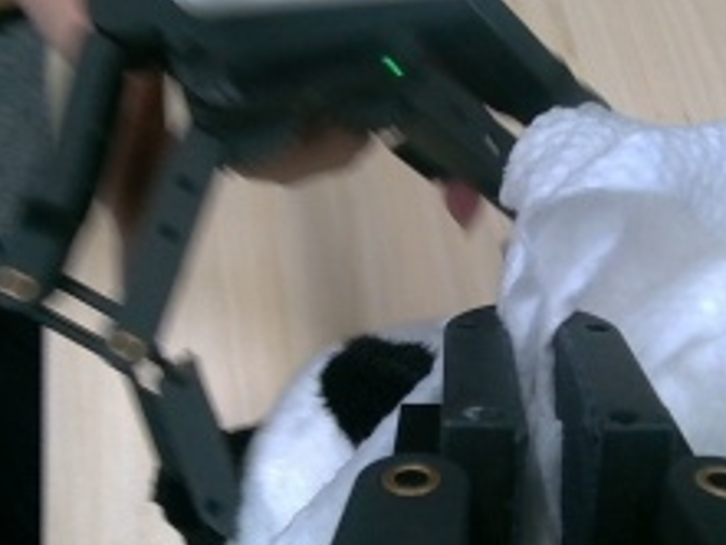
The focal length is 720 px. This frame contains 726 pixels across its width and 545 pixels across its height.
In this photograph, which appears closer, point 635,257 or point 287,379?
point 635,257

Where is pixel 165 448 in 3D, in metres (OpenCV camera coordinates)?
(-0.041, 0.037, 0.156)

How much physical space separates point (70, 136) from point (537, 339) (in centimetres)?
10.2

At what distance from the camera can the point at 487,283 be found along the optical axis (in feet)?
1.14

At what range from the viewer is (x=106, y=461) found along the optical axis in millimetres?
311

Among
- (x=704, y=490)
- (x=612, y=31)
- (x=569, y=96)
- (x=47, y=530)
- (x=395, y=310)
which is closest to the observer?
(x=704, y=490)

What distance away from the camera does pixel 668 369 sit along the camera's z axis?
0.341 ft

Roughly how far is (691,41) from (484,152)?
33.0 centimetres

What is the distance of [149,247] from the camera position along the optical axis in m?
0.15

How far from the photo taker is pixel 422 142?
16.7cm

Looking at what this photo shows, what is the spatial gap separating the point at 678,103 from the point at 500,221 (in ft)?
0.45

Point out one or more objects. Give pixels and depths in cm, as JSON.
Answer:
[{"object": "white tissue", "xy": [652, 205], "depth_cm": 9.9}]

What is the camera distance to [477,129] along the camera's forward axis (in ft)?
0.54

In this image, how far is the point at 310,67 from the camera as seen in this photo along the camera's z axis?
0.15 metres

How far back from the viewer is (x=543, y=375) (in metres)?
0.10

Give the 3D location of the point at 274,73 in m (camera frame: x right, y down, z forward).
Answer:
(-0.018, -0.041, 0.153)

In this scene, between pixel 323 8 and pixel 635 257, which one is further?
pixel 323 8

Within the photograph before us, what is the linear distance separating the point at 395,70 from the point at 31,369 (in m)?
0.36
